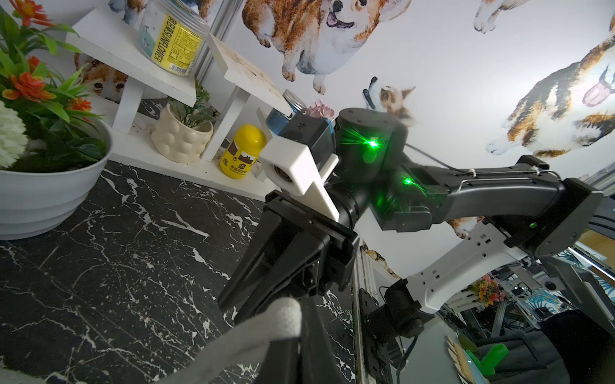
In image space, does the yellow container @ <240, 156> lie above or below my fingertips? Above
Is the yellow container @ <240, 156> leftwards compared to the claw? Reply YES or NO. YES
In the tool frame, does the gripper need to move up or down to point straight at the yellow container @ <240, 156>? Down
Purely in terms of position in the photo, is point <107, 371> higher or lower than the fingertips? Lower
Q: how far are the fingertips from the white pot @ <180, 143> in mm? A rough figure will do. Approx. 419 mm
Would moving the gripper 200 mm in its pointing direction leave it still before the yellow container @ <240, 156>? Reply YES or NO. YES
